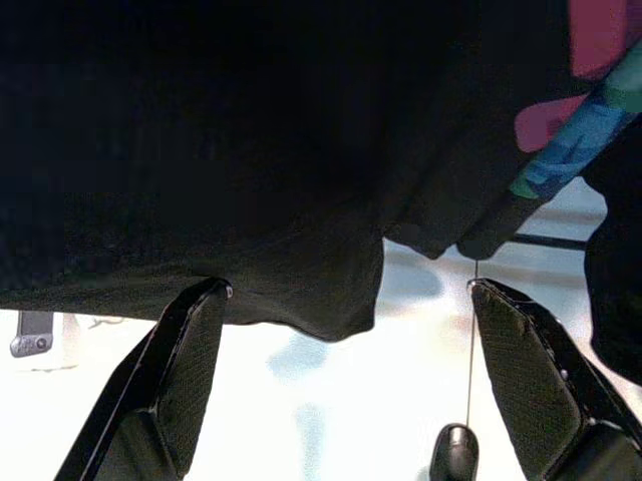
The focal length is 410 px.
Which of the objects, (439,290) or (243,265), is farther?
(439,290)

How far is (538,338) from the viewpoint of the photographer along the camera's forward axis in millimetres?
81

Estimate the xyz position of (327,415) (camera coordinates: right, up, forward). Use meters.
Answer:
(0.004, -0.299, 0.685)

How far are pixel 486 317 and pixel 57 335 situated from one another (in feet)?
2.77

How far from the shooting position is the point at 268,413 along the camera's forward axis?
0.70m

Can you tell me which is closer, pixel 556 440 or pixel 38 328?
pixel 556 440

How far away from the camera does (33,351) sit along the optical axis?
73.3 cm

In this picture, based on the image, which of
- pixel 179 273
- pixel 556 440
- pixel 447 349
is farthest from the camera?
pixel 447 349

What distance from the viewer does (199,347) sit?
9.0 cm

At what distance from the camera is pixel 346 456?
66.8cm

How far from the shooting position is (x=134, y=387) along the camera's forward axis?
6.9cm

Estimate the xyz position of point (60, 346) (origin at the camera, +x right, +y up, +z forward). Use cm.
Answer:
(-48.6, -20.1, 74.7)

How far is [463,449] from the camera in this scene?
25.23 inches

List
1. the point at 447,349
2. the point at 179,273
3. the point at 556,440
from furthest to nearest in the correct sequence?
the point at 447,349
the point at 179,273
the point at 556,440

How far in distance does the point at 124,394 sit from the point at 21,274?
0.092 ft

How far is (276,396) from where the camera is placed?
0.70m

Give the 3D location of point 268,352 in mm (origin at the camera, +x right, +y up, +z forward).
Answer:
(-100, -203, 722)

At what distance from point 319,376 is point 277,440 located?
0.418 feet

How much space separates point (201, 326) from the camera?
0.09m

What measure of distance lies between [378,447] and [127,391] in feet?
2.24

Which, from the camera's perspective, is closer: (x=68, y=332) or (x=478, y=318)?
(x=478, y=318)

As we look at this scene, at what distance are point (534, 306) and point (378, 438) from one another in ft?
2.16
